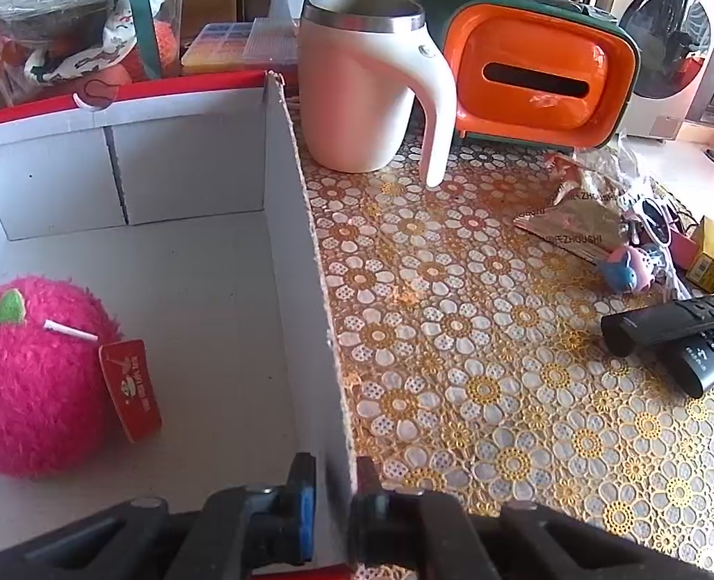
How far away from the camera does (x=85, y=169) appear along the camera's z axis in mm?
297

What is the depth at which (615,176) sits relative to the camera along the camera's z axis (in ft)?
1.338

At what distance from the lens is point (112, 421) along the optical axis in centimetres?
23.4

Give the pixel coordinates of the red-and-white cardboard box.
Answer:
(303, 289)

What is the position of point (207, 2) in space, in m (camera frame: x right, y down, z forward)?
(-0.452, -0.917, 1.402)

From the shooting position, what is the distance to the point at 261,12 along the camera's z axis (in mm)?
1500

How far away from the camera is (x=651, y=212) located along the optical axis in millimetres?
377

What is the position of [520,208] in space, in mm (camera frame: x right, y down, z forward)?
(132, -68, 404)

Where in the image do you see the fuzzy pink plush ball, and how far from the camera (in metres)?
(25, 380), 0.173 metres

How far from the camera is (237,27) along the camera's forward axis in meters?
0.529

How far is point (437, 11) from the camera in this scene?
0.375 metres

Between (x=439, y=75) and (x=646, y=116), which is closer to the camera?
(x=439, y=75)

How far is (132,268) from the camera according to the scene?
311 millimetres

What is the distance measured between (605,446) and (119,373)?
25.8 cm

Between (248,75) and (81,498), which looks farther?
(248,75)

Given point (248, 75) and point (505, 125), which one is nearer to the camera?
point (248, 75)

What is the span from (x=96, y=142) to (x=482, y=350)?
26.9 centimetres

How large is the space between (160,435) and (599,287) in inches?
12.06

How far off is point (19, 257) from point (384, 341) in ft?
0.855
